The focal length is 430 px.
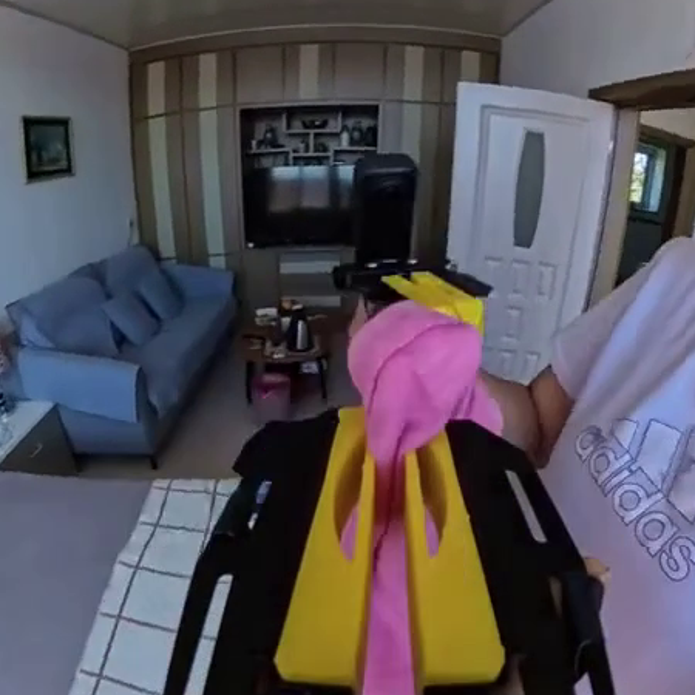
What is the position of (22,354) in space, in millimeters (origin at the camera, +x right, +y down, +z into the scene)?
(-2055, -25, 2301)

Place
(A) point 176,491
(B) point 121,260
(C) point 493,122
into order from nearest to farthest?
(A) point 176,491, (C) point 493,122, (B) point 121,260

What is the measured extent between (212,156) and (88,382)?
9.735 feet

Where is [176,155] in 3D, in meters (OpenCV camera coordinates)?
(-1.819, -2.089, 4.246)

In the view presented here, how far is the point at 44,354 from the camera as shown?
91.85 inches

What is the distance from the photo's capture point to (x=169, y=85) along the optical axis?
397.0 centimetres

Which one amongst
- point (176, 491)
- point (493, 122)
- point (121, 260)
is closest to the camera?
point (176, 491)

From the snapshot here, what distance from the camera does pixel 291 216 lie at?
467.4cm

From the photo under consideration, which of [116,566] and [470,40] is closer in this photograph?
[116,566]

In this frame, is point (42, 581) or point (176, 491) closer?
point (42, 581)

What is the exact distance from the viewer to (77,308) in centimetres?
292.9

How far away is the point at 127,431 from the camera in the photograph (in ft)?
8.12

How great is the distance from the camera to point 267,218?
465.6cm

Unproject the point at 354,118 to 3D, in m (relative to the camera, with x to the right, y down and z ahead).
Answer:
(0.052, -2.535, 4.456)

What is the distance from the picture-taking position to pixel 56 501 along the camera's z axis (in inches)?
59.44

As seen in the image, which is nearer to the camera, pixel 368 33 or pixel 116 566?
pixel 116 566

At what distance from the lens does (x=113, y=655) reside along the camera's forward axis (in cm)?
90.2

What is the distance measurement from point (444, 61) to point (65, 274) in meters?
4.10

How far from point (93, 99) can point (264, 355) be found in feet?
9.79

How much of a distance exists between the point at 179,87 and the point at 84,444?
3.68m

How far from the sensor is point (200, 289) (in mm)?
4289

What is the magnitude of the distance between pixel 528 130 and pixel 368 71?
2.52m

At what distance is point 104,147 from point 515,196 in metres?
3.68
